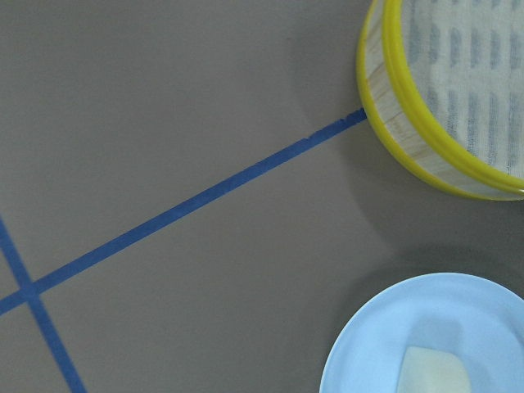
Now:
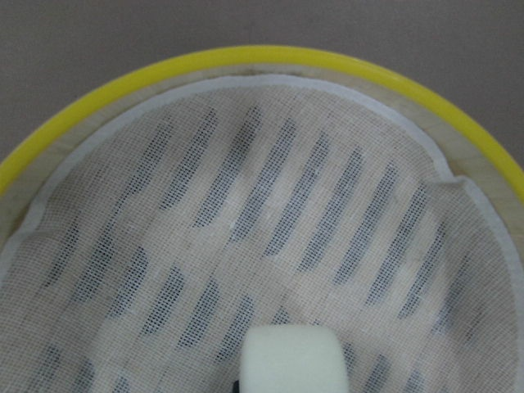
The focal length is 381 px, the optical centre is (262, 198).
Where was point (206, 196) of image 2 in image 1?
out of view
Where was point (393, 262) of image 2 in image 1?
out of view
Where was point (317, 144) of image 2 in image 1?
out of view
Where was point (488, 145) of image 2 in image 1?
out of view
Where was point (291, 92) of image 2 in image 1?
out of view
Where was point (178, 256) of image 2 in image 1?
[450, 16]
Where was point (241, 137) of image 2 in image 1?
out of view
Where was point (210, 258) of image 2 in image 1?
[466, 12]
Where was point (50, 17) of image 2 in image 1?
out of view
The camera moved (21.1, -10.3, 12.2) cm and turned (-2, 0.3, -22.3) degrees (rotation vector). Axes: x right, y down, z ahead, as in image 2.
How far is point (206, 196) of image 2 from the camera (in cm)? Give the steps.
In image 1: out of view, so can't triangulate
Depth: about 15.3 cm
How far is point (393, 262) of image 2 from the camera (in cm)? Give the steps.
In image 1: out of view, so can't triangulate
Depth: about 15.8 cm
